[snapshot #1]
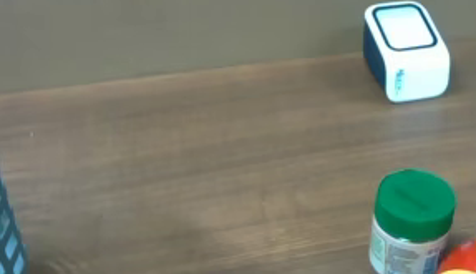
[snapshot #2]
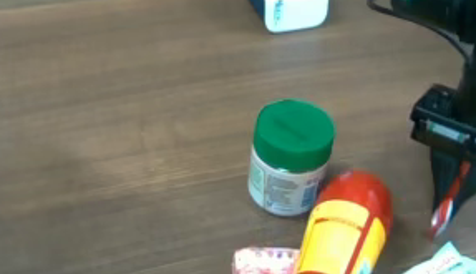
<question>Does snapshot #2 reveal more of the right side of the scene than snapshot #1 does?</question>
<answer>yes</answer>
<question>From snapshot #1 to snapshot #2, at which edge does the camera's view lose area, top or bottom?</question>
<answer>top</answer>
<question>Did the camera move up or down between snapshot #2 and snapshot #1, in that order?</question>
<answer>up</answer>
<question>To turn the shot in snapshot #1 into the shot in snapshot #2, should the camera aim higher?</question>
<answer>no</answer>
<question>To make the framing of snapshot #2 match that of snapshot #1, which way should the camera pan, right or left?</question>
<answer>left</answer>
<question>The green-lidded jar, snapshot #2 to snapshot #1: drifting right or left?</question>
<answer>right</answer>
